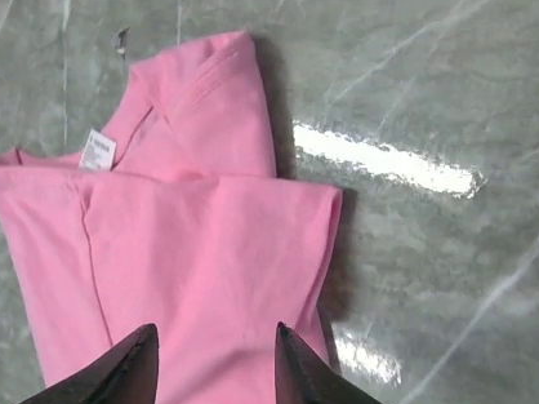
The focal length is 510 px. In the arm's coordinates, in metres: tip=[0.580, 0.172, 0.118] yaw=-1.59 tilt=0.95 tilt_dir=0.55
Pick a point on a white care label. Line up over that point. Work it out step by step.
White care label: at (98, 154)
Going straight down, the gripper lands at: (355, 295)
Error right in the picture: about -0.165 m
Error up in the picture: about 0.071 m
Picture right, in the arm's axes = (cos(yaw), sin(yaw)) = (cos(-1.59), sin(-1.59)) = (-0.019, -1.000)
Picture up, in the arm's axes = (-sin(yaw), cos(yaw)) = (1.000, -0.019)
Move = error right * picture right + error up * picture up = -0.165 * (-0.019, -1.000) + 0.071 * (1.000, -0.019) = (0.074, 0.164) m
Goal = tip + move = (0.580, 0.172) + (0.074, 0.164) = (0.654, 0.336) m
Distance to move = sqrt(0.074^2 + 0.164^2) = 0.180 m
Already lined up (within 0.02 m)? 0.180 >= 0.02, so no
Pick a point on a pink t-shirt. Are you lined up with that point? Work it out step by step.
Pink t-shirt: at (187, 240)
Going straight down, the gripper lands at: (355, 295)
Error right in the picture: about -0.082 m
Error up in the picture: about 0.021 m
Picture right, in the arm's axes = (cos(yaw), sin(yaw)) = (cos(-1.59), sin(-1.59)) = (-0.019, -1.000)
Picture up, in the arm's axes = (-sin(yaw), cos(yaw)) = (1.000, -0.019)
Move = error right * picture right + error up * picture up = -0.082 * (-0.019, -1.000) + 0.021 * (1.000, -0.019) = (0.023, 0.082) m
Goal = tip + move = (0.580, 0.172) + (0.023, 0.082) = (0.603, 0.254) m
Distance to move = sqrt(0.023^2 + 0.082^2) = 0.085 m
Lined up (within 0.02 m)? 0.085 >= 0.02, so no
